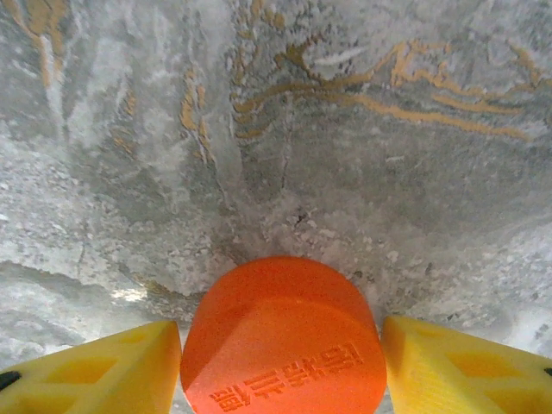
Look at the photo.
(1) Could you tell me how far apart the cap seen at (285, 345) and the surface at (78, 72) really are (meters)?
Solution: roughly 0.078 meters
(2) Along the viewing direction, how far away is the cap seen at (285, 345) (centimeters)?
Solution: roughly 7.8 centimeters
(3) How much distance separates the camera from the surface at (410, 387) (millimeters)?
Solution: roughly 76 millimeters
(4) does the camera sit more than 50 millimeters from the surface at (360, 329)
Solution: yes
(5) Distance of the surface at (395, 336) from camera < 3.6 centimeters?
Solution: no
